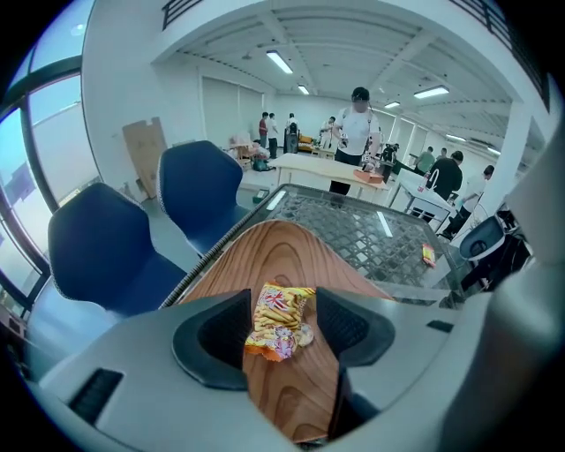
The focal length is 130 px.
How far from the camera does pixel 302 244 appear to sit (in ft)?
0.604

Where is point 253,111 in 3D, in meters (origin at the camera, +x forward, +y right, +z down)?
(4.130, -1.197, -4.362)

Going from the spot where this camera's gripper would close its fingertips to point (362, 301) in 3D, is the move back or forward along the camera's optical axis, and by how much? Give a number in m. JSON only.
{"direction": "back", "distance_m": 0.052}

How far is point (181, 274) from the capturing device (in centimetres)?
41.3

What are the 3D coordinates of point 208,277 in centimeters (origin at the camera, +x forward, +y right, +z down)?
(13.9, -9.0, 6.2)

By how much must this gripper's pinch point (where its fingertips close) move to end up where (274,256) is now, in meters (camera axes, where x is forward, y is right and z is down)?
(0.078, -0.024, -0.008)

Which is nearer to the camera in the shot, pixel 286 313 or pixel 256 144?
pixel 286 313

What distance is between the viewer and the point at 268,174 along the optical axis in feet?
10.680

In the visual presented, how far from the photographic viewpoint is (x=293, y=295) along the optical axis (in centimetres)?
12.5

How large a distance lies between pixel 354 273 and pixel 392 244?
260mm

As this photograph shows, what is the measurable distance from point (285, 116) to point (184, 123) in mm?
4540

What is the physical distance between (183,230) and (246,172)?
10.360ft

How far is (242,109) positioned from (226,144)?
153.3cm

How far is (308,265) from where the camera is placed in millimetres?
182

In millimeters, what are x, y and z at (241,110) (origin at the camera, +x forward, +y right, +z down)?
(3519, -1453, -3824)

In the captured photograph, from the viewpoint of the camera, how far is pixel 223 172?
617 millimetres

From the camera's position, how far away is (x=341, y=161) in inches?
71.58

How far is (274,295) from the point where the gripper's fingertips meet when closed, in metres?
0.032

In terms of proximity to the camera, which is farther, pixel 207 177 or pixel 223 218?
pixel 223 218

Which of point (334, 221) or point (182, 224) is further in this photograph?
point (182, 224)

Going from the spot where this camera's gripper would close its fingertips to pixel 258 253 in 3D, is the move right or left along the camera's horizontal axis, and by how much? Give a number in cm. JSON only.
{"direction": "left", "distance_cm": 4.5}

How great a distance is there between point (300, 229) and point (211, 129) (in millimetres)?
4060

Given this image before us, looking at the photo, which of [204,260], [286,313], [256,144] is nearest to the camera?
[286,313]

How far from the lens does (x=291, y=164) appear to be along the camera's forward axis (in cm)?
152.7

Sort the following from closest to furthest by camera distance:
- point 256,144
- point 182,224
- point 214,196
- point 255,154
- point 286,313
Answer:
1. point 286,313
2. point 182,224
3. point 214,196
4. point 255,154
5. point 256,144

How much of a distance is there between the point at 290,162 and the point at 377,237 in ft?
4.965

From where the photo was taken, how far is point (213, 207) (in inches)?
24.17
